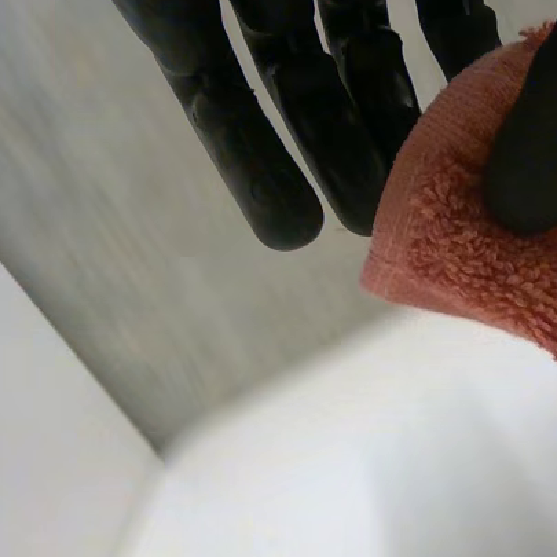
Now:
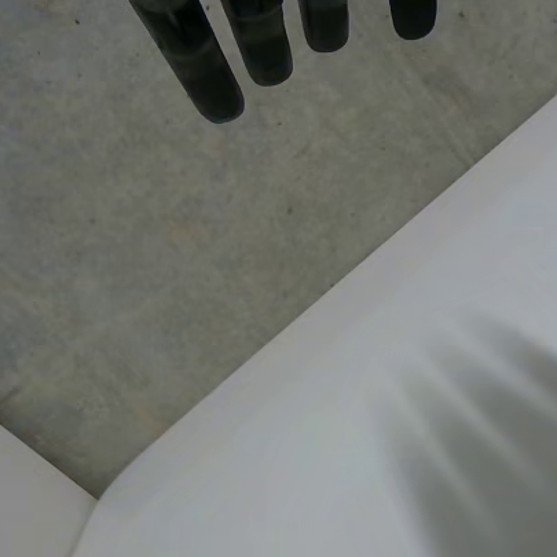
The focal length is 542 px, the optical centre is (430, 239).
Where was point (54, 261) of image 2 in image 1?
[165, 241]
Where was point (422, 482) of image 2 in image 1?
out of view
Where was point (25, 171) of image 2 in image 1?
[156, 155]
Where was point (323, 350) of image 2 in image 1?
[399, 389]
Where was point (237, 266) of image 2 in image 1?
[325, 275]
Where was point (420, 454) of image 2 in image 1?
out of view
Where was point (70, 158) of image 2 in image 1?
[197, 150]
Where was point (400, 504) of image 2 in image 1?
out of view
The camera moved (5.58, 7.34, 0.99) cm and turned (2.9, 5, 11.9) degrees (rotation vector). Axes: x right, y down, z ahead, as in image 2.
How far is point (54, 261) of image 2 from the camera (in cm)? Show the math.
Same point in image 1: (165, 241)
Lens distortion: small
Corrected for the turn = (165, 241) rotated by (-2.9, -5, -11.9) degrees = (112, 332)
Parallax in y = 332 - 261 = 71 px
Pixels from centre = 332 - 239 = 93 px
Depth = (focal length × move down - pixels from centre × move ahead) / parallax = (542 × 7.34 - 93 × 0.99) / 71 = (3978.28 - 92.07) / 71 = 3886.21 / 71 = 54.7 cm
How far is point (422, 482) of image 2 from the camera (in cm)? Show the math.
Same point in image 1: out of view, so can't triangulate
Depth ≈ 25.4 cm
